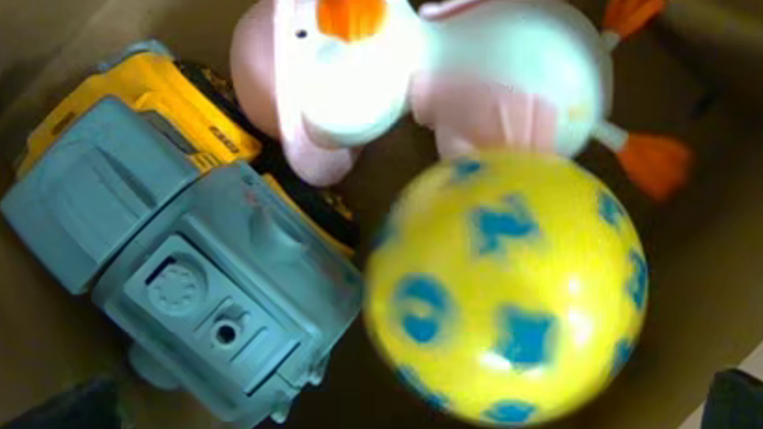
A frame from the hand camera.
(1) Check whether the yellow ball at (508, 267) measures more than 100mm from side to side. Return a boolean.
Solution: False
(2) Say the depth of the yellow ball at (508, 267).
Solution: Looks like 124mm.
